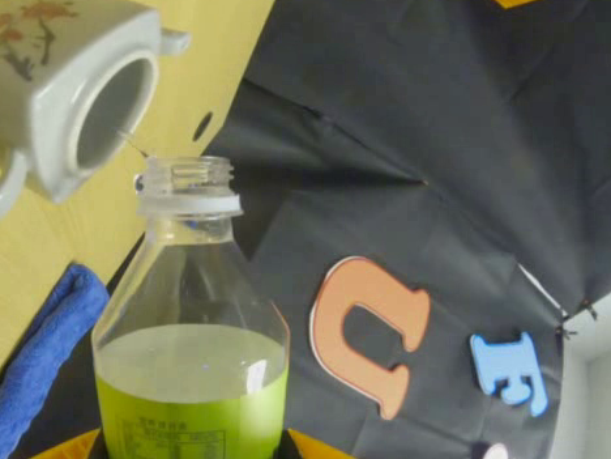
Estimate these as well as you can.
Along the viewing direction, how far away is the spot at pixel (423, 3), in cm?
~81 cm

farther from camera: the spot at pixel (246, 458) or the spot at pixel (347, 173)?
the spot at pixel (347, 173)

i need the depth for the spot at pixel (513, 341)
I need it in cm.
~111 cm

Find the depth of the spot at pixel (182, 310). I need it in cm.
~10 cm

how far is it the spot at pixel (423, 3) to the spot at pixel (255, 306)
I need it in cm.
~98 cm

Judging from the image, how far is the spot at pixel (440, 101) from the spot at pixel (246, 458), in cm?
~99 cm

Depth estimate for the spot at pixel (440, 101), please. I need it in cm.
~92 cm

